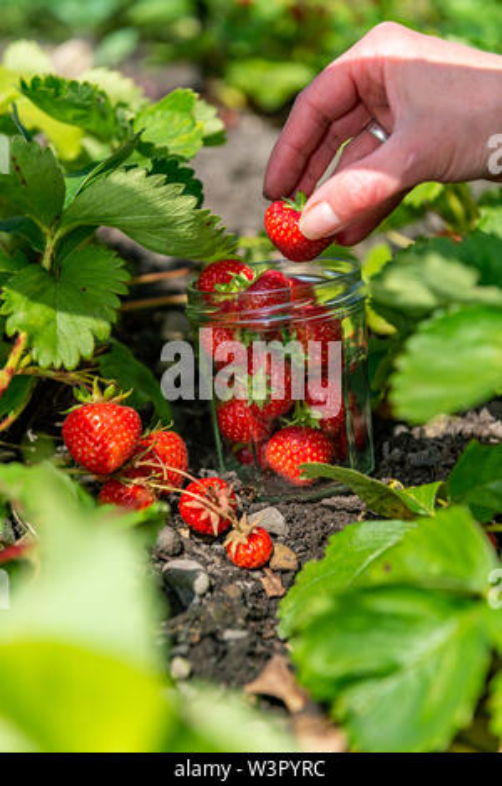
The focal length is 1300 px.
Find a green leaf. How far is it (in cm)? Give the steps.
Location: (397, 666)
Edges: (293, 651), (484, 678)
Size in the image = sqrt((484 - 293)^2 + (678 - 651)^2) = 193 px
Actual size ≈ 6.6 cm
Depth = focal length * actual size / size in the image = 1300 * 6.6 / 193 = 44.5 cm
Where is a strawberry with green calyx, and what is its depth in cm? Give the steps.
Location: (101, 430)
Edges: (96, 383), (101, 474)
Size in the image = sqrt((101 - 96)^2 + (474 - 383)^2) = 91 px
Actual size ≈ 4.1 cm
Depth = focal length * actual size / size in the image = 1300 * 4.1 / 91 = 58.6 cm
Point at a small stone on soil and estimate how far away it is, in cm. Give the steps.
Location: (186, 579)
Edges: (166, 564), (204, 592)
Size in the image = sqrt((204 - 166)^2 + (592 - 564)^2) = 47 px
Actual size ≈ 2.1 cm
Depth = focal length * actual size / size in the image = 1300 * 2.1 / 47 = 58.1 cm
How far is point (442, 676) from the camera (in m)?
0.44
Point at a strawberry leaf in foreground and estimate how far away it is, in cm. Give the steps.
Location: (149, 214)
Edges: (79, 194), (235, 243)
Size in the image = sqrt((235 - 79)^2 + (243 - 194)^2) = 164 px
Actual size ≈ 7.4 cm
Depth = focal length * actual size / size in the image = 1300 * 7.4 / 164 = 58.7 cm
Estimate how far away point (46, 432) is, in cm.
66.8
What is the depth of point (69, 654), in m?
0.38
